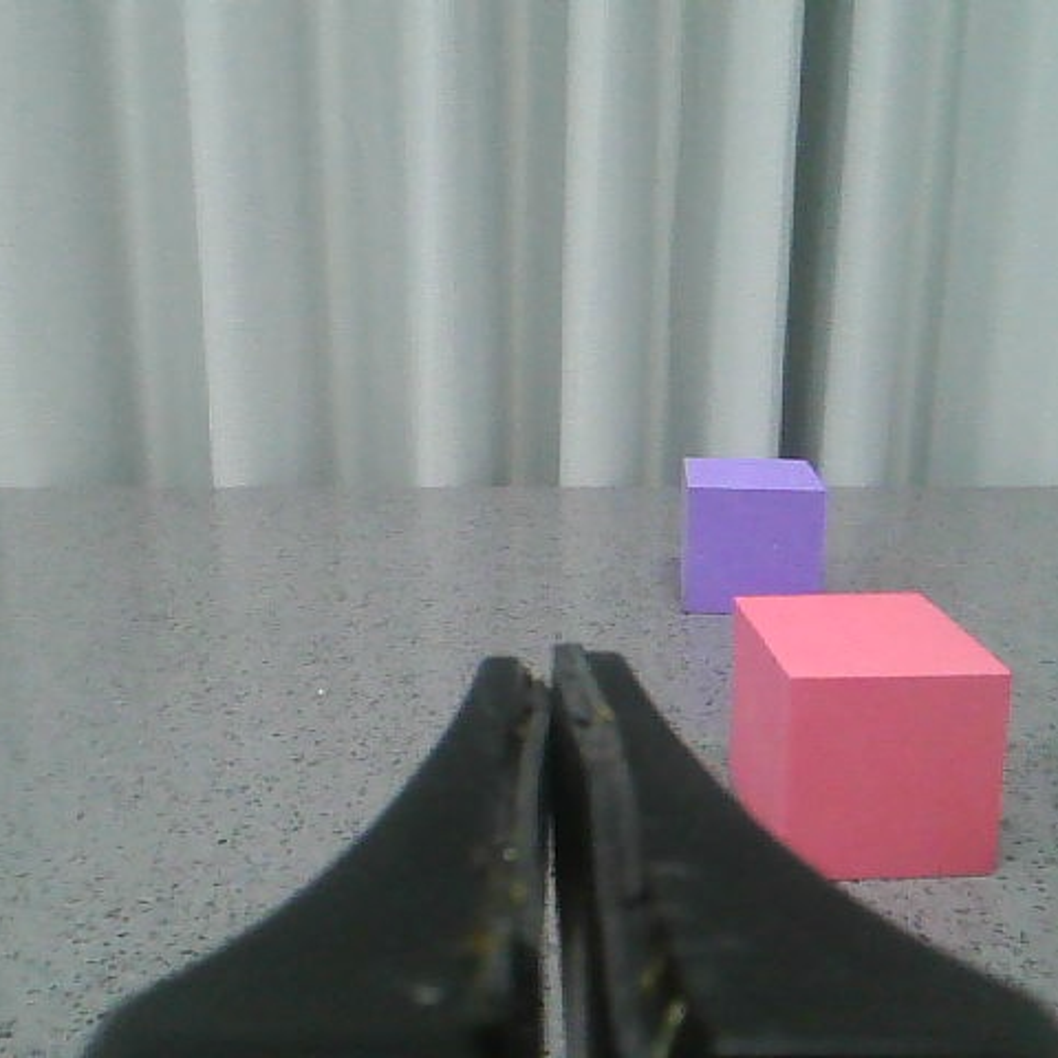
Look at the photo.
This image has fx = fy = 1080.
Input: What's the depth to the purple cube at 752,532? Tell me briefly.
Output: From the viewpoint of this photo, the purple cube at 752,532 is 48.1 centimeters away.
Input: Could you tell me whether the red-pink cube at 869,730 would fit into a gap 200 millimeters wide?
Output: Yes.
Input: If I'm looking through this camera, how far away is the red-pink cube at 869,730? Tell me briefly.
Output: The camera is separated from the red-pink cube at 869,730 by 28.8 centimeters.
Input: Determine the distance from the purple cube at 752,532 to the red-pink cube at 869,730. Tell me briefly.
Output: Between the purple cube at 752,532 and the red-pink cube at 869,730, the distance is 19.8 centimeters.
